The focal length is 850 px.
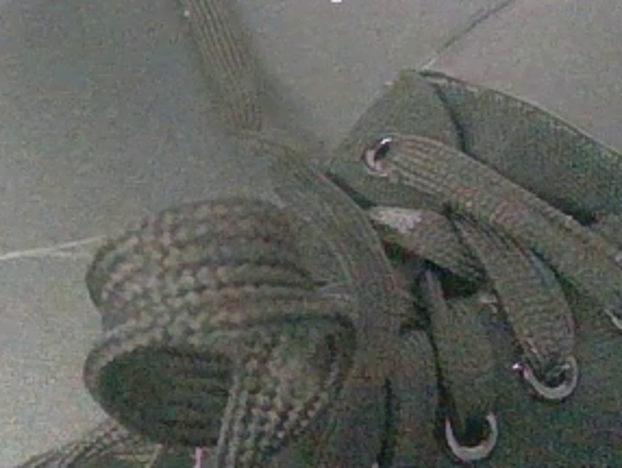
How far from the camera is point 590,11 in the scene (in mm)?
151

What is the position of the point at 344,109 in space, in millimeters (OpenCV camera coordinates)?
(8, -31, 210)

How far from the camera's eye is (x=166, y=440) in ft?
0.300

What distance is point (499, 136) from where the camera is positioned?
0.145 metres

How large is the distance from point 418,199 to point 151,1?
0.132 metres

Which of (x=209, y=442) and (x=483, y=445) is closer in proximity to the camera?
(x=209, y=442)

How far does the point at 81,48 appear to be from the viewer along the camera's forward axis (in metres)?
0.237

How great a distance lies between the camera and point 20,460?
183mm

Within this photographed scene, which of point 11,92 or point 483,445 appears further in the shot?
point 11,92

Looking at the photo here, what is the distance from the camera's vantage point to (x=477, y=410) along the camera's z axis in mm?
130

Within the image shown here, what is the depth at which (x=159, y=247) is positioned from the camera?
0.090 m

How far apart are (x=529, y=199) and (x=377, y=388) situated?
0.039 metres

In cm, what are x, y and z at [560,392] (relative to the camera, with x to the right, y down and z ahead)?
(3.6, 2.3, 13.3)

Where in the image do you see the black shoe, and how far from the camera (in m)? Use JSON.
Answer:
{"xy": [603, 351], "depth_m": 0.135}

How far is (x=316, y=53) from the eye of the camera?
220 mm

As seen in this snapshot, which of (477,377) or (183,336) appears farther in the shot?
(477,377)

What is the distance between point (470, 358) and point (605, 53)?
0.187 ft

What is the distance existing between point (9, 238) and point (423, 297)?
0.122 metres
